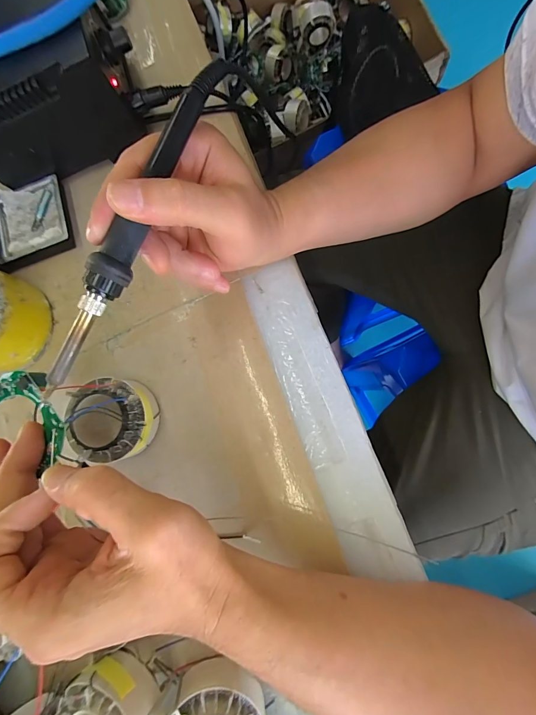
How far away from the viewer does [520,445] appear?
0.383 meters

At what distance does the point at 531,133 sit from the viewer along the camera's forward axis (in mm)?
255

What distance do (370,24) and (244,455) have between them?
24.52 inches

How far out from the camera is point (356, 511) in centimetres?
25.7

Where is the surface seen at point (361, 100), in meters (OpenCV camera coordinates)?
(0.145, -0.397, 0.526)

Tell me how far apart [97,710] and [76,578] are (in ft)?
0.458

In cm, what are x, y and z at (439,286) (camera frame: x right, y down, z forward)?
(22.0, -9.1, 43.5)

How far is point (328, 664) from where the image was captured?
17.1cm

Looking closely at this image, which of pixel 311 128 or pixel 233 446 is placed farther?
pixel 311 128

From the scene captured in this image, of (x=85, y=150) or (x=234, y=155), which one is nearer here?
(x=234, y=155)

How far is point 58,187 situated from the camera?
316 mm

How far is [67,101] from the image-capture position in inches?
10.35

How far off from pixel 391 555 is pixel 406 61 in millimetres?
647

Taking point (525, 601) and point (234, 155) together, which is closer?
point (234, 155)

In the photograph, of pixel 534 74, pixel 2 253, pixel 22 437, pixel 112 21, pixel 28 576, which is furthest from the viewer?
pixel 112 21

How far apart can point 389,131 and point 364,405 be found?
63.5cm

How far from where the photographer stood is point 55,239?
1.003 feet

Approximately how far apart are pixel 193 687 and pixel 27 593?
151mm

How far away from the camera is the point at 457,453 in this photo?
0.400 meters

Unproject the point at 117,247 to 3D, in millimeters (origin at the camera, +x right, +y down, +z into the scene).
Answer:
(-78, -57, 176)

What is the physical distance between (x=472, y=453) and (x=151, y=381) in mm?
363

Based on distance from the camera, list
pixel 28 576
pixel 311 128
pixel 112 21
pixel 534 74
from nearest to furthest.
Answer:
pixel 28 576 < pixel 534 74 < pixel 112 21 < pixel 311 128

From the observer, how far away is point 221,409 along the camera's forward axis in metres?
0.279
